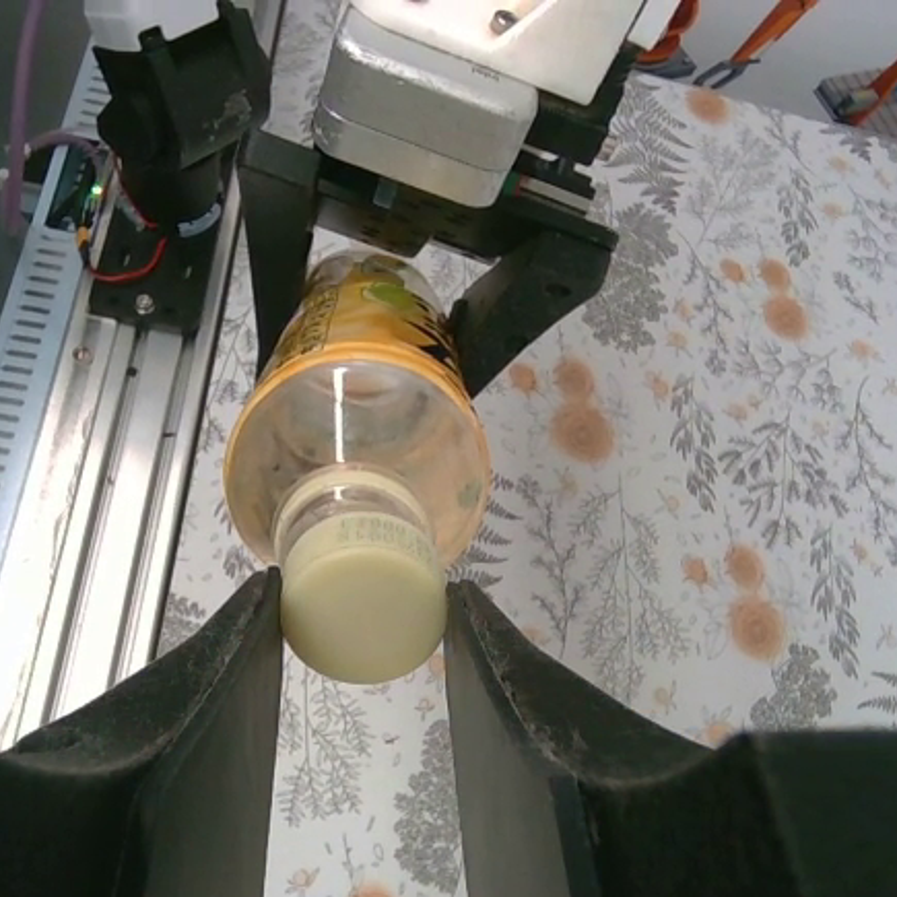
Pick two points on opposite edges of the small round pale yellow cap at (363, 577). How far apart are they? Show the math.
Real span ≈ 3.1 cm
Endpoints: (363, 512), (363, 683)
Span in pixels = 683 - 512 = 171 px
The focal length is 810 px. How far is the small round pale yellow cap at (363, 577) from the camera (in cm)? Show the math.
Depth = focal length · real span / span in pixels = 810 · 3.1 / 171 = 14.7 cm
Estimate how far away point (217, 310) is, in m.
0.54
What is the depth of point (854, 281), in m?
0.67
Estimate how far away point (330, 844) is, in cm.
43.7
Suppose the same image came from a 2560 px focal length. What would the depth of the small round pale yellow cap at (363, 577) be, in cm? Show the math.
Depth = focal length · real span / span in pixels = 2560 · 3.1 / 171 = 46.4 cm
